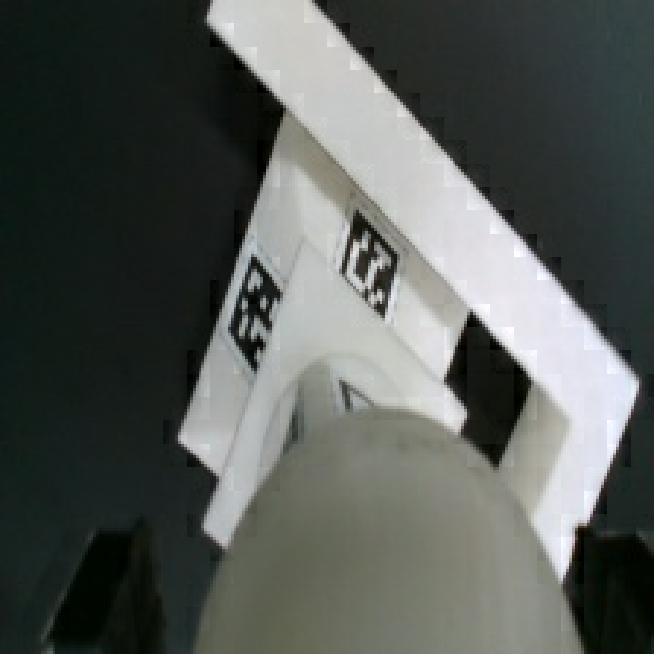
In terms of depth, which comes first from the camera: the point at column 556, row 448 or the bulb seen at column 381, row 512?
the bulb seen at column 381, row 512
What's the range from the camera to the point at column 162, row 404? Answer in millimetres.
191 millimetres
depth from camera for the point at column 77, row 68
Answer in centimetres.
17.3 centimetres
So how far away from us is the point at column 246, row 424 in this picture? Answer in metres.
0.135 metres
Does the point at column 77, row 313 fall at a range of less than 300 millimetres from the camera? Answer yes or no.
yes
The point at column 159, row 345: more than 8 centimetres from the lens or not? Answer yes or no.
yes
